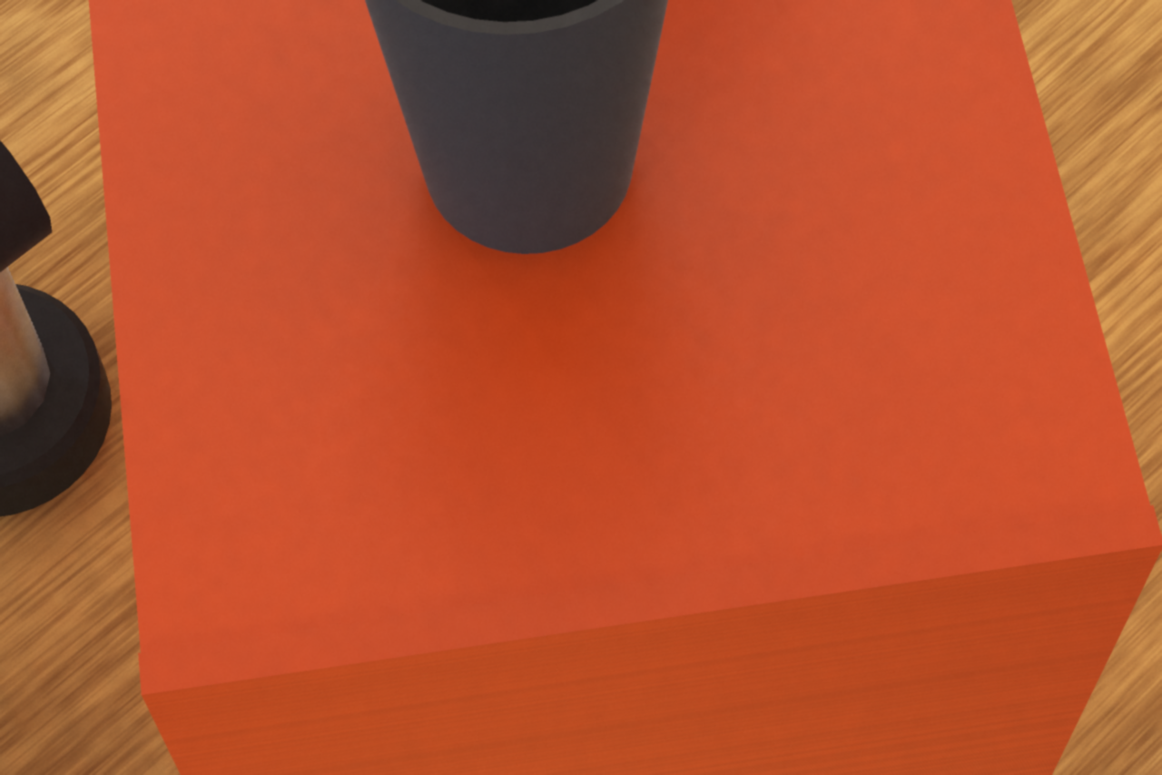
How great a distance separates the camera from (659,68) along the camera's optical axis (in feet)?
2.090

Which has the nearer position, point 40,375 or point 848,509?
point 848,509

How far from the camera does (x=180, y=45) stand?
0.642m

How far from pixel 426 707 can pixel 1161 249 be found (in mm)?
624

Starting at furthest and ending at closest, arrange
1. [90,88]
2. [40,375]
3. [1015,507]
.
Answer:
[90,88] → [40,375] → [1015,507]

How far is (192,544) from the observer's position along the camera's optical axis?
0.581m

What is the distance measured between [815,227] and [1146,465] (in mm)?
509

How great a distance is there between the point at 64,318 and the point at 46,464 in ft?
0.219

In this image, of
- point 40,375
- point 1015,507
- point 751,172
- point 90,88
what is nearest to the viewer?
point 1015,507

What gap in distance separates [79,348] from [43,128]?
140 millimetres

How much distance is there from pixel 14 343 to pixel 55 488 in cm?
8.4

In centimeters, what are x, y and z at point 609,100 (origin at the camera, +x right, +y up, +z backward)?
(0.6, 6.2, -55.4)

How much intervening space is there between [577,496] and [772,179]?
0.096m

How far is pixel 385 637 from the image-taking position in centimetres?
57.0

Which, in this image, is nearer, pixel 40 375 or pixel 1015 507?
pixel 1015 507

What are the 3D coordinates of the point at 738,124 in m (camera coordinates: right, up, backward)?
(0.039, 0.064, -0.629)

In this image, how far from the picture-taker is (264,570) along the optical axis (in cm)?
57.8

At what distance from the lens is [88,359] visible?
3.529 ft

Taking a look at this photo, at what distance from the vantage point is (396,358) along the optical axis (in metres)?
0.602

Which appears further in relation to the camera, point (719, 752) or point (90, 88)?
point (90, 88)

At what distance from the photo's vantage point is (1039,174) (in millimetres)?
622

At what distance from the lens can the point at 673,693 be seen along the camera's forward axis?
0.617 m

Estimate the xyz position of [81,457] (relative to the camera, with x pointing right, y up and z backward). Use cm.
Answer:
(-21.0, -3.0, -107.6)
